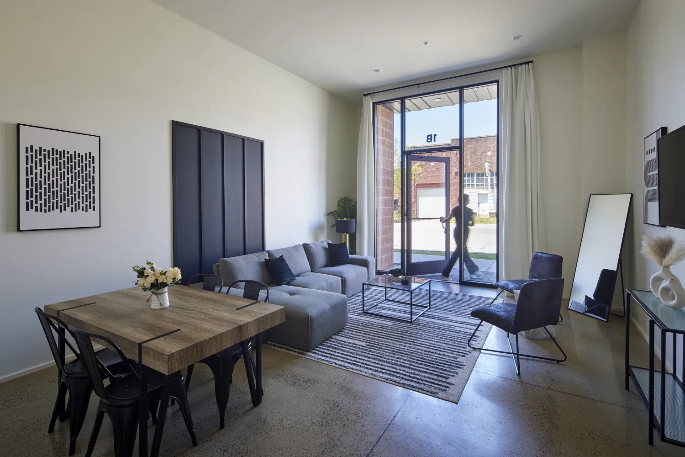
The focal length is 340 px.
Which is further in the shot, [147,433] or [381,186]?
[381,186]

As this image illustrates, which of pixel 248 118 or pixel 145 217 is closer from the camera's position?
pixel 145 217

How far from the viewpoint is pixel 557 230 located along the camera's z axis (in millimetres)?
5078

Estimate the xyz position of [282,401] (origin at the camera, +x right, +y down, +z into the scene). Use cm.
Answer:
(-44, 127, 248)

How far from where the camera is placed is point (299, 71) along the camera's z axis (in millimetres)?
5621

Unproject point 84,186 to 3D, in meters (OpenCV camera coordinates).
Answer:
(-2.40, -0.39, 3.16)

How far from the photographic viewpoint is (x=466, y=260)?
19.5ft

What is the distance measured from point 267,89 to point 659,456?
18.4 feet

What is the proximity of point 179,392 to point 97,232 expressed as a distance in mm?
2126

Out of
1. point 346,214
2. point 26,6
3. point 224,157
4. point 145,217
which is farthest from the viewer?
point 346,214

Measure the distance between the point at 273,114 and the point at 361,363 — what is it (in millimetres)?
3996

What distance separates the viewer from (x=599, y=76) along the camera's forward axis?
456 cm

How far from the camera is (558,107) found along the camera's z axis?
198 inches

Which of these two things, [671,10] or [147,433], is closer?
[147,433]

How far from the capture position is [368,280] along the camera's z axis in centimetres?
557

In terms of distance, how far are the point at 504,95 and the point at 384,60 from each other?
6.47 feet

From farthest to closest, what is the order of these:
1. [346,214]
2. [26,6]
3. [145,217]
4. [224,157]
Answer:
[346,214] > [224,157] > [145,217] > [26,6]

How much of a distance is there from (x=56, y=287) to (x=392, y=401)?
3056mm

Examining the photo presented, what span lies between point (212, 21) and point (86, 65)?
156 centimetres

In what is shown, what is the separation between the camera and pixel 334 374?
2887mm

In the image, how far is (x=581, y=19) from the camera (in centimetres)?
412

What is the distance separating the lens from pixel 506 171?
5.30 metres

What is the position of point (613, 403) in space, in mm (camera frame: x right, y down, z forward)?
(1925, 1241, 2410)
